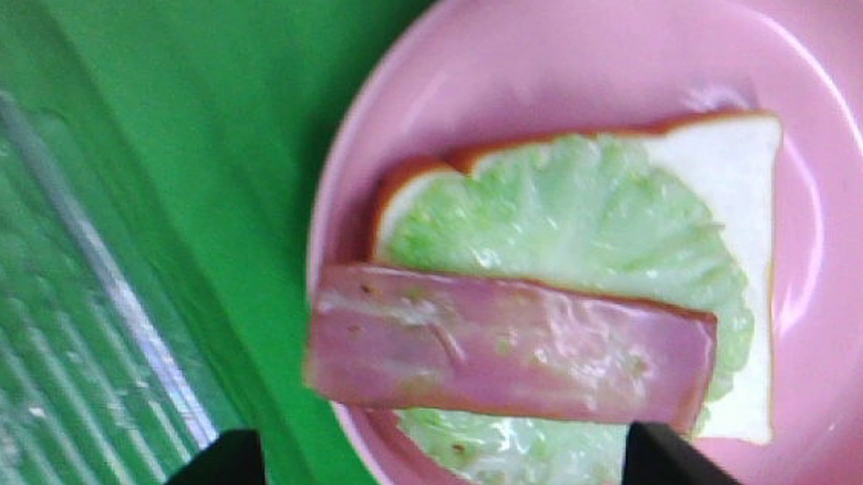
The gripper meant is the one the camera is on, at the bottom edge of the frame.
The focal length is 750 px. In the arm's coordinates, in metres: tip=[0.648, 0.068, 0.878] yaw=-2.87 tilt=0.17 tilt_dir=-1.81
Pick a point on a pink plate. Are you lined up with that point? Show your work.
Pink plate: pixel (563, 39)
Going straight down, the gripper lands at: (403, 313)
Offset right in the image ≈ 0.049 m
Offset up in the image ≈ 0.081 m
Image right, in the arm's axes = (cos(yaw), sin(yaw)) = (cos(-2.87), sin(-2.87)) = (-0.963, -0.268)
Image up, in the arm's axes = (-sin(yaw), cos(yaw)) = (0.268, -0.963)
Move = offset right * image right + offset up * image up = 0.049 * (-0.963, -0.268) + 0.081 * (0.268, -0.963) = (-0.025, -0.091) m
New position = tip + move = (0.648, 0.068) + (-0.025, -0.091) = (0.623, -0.023) m
Length of the move = sqrt((-0.025)^2 + (-0.091)^2) = 0.094 m
Lined up (within 0.02 m)? 0.094 >= 0.02, so no
